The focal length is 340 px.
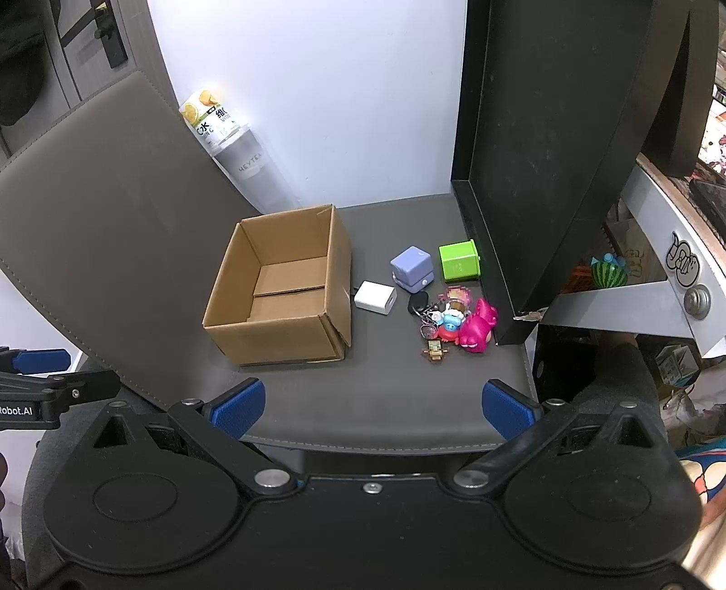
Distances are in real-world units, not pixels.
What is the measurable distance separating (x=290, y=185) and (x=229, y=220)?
0.133m

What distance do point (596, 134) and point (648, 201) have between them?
8.1 cm

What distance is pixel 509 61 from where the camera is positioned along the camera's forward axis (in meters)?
0.306

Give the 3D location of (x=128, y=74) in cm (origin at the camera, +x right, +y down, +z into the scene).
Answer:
(-32.4, -30.1, 27.6)

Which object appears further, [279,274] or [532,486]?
[279,274]

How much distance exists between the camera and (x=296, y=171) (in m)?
0.531

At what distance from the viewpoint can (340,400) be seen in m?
0.366

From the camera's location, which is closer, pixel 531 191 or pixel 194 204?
pixel 531 191

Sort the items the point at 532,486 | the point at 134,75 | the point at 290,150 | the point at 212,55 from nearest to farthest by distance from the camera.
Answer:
the point at 532,486 < the point at 134,75 < the point at 212,55 < the point at 290,150

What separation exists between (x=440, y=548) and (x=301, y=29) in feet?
1.707

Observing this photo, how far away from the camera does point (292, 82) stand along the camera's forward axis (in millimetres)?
408

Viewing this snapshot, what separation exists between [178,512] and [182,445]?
0.041 meters

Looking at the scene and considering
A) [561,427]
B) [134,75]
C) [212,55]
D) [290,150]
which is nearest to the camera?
[561,427]

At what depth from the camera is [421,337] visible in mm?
400

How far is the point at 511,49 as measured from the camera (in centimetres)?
29.1

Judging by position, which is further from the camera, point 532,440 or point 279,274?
point 279,274

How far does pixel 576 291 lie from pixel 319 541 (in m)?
0.370

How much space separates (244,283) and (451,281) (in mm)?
281

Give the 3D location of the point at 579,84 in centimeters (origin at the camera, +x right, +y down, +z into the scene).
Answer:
(16.5, -17.5, 19.0)

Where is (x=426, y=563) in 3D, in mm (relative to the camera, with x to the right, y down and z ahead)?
(8, 37, 37)

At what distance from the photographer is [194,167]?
0.406m

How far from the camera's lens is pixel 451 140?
49.5cm

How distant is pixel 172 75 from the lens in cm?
36.2
